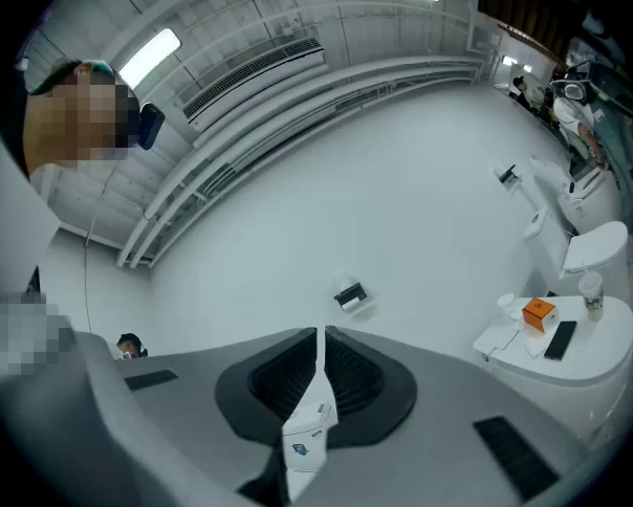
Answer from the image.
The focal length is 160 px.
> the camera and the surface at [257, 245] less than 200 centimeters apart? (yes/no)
yes
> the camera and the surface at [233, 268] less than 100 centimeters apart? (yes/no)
no
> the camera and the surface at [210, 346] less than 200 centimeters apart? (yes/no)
yes
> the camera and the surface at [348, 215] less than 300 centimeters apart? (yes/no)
yes
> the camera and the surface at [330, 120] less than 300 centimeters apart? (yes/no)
yes
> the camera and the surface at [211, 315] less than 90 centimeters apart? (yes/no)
no
